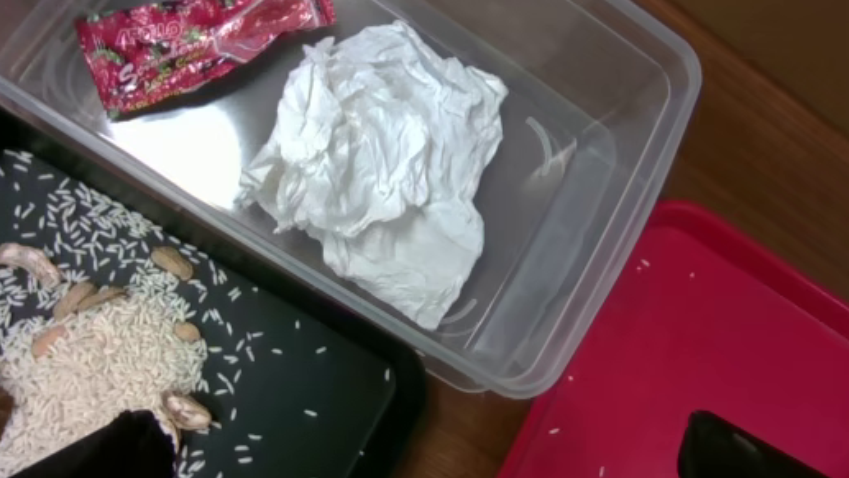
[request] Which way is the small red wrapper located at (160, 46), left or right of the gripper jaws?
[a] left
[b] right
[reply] [a]
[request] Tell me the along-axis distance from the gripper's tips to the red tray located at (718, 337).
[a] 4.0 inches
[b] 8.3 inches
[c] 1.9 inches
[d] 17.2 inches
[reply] [b]
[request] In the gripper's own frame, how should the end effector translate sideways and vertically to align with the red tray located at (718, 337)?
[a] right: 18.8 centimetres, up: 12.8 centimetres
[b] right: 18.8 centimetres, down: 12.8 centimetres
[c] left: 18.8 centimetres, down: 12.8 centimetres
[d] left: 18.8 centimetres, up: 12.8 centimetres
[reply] [b]
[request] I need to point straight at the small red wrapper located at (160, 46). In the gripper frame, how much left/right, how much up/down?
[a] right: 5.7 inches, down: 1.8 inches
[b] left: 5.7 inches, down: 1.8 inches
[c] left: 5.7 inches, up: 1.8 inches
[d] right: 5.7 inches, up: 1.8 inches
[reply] [c]
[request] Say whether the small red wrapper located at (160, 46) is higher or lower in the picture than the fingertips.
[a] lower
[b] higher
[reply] [b]
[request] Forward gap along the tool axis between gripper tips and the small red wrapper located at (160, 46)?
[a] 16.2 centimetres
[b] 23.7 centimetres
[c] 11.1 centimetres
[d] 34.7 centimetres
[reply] [b]
